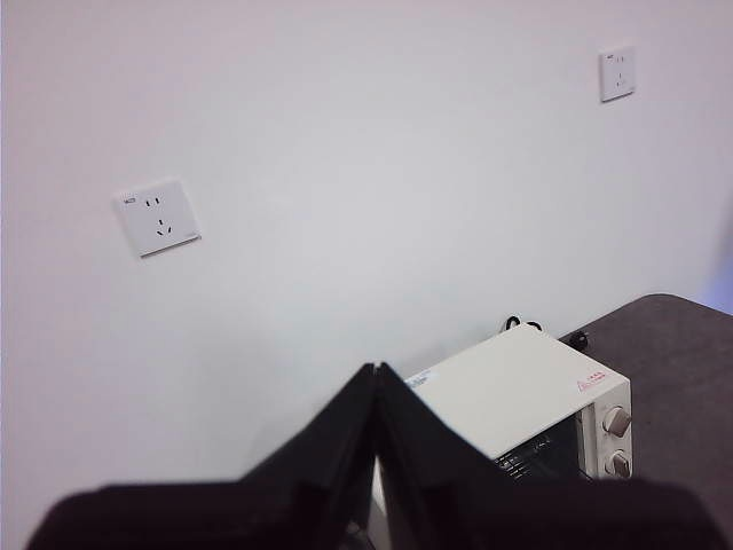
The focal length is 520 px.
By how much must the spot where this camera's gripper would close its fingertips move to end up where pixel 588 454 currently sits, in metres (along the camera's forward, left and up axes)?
(0.576, -0.284, -0.209)

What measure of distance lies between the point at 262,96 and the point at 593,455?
672 millimetres

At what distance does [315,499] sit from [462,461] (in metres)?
0.03

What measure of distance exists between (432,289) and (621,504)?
3.027ft

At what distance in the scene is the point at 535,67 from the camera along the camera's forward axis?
917mm

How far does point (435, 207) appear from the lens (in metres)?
0.92

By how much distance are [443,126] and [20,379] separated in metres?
0.74

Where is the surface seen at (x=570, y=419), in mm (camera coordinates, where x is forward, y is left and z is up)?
(693, -260, -192)

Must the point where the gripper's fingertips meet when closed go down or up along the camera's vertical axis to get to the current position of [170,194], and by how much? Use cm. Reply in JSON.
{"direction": "up", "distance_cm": 14.3}

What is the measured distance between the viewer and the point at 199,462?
0.88 metres

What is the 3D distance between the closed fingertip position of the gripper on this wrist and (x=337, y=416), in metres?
0.03

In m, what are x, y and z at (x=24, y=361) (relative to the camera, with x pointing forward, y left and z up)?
(0.717, 0.481, -0.118)

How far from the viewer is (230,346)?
838 mm

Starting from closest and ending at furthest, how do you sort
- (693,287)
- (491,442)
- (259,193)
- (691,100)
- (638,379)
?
1. (491,442)
2. (259,193)
3. (638,379)
4. (691,100)
5. (693,287)

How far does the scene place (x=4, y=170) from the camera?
0.64 meters

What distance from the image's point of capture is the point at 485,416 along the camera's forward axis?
67.3 centimetres

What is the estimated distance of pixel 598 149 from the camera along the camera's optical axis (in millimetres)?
1036

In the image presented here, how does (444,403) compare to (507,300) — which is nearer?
(444,403)

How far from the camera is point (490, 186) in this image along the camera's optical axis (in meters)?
0.95

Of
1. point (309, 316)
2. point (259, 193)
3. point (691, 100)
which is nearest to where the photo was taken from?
point (259, 193)

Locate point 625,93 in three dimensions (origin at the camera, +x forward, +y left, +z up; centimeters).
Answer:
(102.3, -49.0, 35.7)

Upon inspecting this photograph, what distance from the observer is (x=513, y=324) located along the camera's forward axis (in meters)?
1.08

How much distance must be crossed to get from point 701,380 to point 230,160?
2.909 ft

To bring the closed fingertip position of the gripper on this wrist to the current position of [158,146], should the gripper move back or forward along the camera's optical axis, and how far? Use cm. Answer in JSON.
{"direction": "forward", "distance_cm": 58.0}

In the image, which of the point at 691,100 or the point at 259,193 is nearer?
the point at 259,193

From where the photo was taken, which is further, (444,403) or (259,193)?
(259,193)

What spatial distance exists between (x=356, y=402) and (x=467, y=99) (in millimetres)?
855
